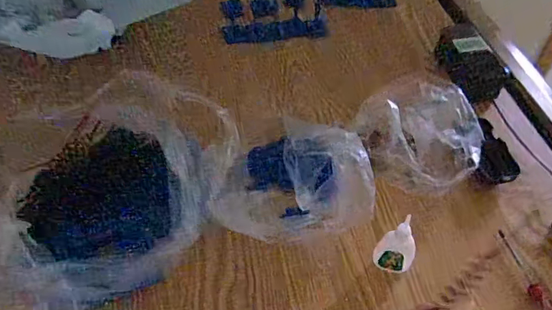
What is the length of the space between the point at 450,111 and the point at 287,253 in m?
0.30

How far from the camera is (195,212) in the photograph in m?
0.54

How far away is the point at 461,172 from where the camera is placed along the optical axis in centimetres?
57.6

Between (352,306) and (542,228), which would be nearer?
(352,306)

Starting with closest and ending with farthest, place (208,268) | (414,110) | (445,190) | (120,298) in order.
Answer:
(120,298) < (208,268) < (445,190) < (414,110)

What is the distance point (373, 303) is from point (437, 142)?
0.788 feet

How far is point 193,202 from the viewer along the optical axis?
0.54 meters

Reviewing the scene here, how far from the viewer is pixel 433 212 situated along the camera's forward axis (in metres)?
0.56

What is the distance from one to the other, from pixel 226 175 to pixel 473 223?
304mm

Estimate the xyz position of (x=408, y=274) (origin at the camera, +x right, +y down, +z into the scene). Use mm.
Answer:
(150, 135, 509)

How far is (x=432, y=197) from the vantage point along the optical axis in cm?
56.6

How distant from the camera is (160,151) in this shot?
0.54m

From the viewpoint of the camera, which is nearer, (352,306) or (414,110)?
(352,306)

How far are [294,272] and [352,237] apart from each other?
0.08 metres

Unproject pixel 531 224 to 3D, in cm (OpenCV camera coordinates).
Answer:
(31.3, 8.6, 54.9)

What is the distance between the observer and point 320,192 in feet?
1.77

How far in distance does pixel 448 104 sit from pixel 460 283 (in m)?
0.25

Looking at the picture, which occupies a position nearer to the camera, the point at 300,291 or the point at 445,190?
the point at 300,291

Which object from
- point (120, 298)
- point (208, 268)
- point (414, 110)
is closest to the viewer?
point (120, 298)

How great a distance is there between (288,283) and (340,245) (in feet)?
0.25

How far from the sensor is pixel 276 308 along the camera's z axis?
1.581 feet

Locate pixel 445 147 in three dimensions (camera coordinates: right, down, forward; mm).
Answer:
(223, -10, 601)

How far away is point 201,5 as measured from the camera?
0.85 meters
